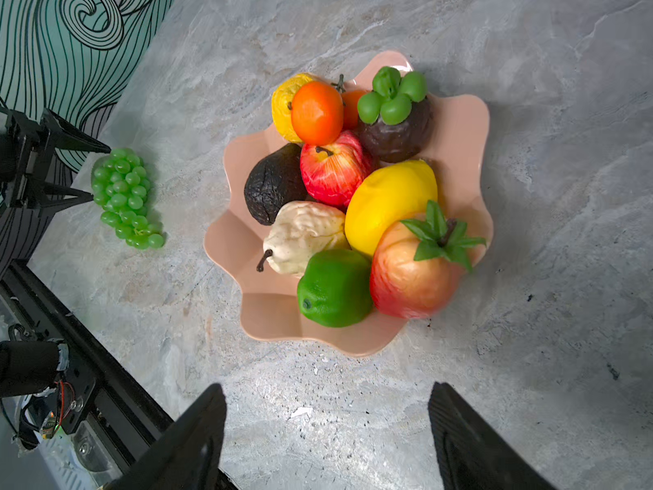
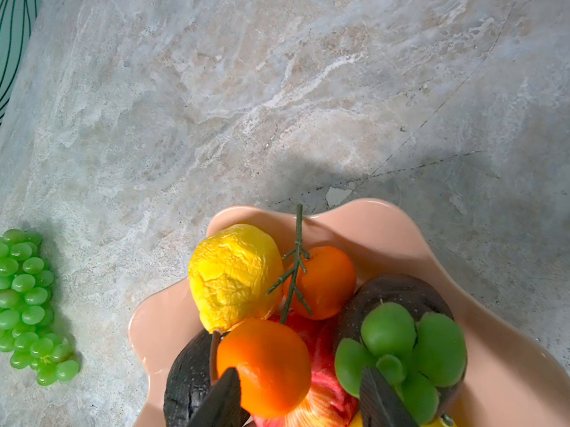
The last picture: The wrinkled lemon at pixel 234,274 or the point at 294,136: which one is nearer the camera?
the wrinkled lemon at pixel 234,274

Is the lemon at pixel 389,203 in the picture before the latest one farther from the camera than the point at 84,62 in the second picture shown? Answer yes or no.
no

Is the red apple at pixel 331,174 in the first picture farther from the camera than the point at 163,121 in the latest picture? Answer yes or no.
no

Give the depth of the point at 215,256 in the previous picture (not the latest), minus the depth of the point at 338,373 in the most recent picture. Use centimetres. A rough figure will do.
14 cm

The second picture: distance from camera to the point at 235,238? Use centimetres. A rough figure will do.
15 cm

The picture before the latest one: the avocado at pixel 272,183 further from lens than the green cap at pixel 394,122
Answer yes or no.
yes

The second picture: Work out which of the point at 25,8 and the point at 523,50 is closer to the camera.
the point at 523,50

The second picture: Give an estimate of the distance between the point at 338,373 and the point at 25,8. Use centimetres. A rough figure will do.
70 cm

